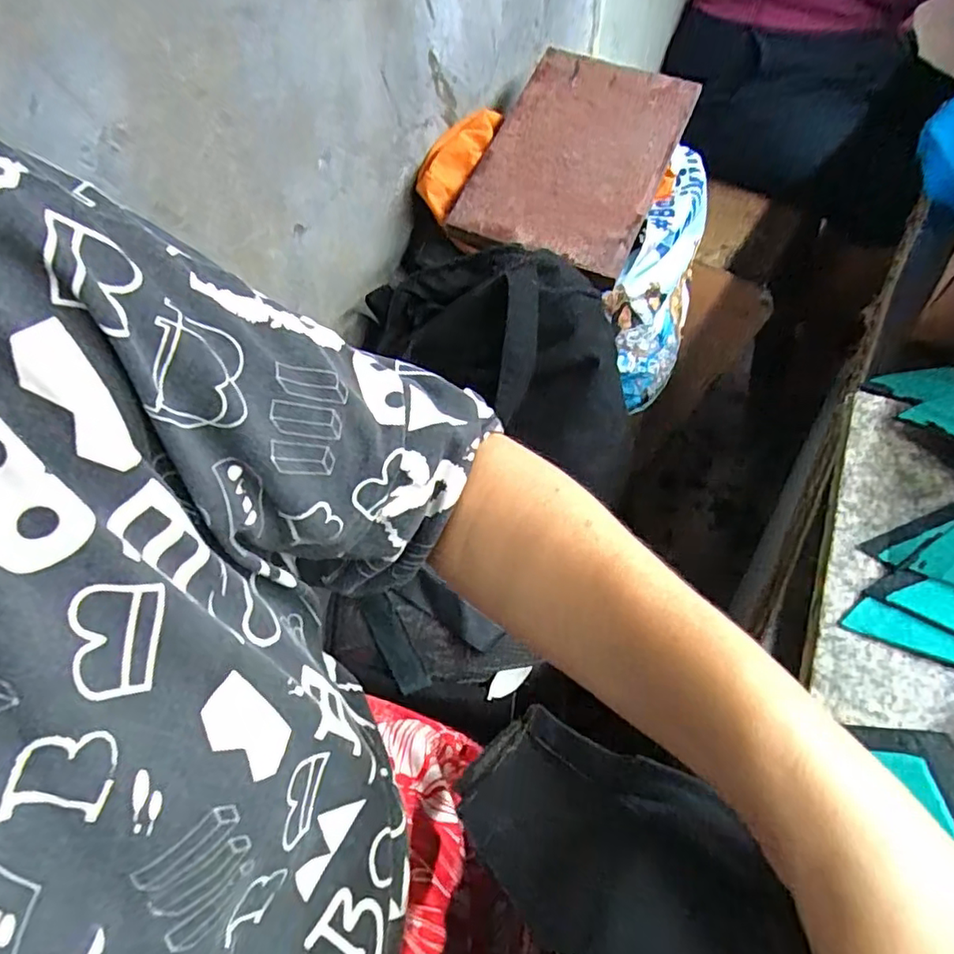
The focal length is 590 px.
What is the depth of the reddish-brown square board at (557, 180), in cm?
62.6
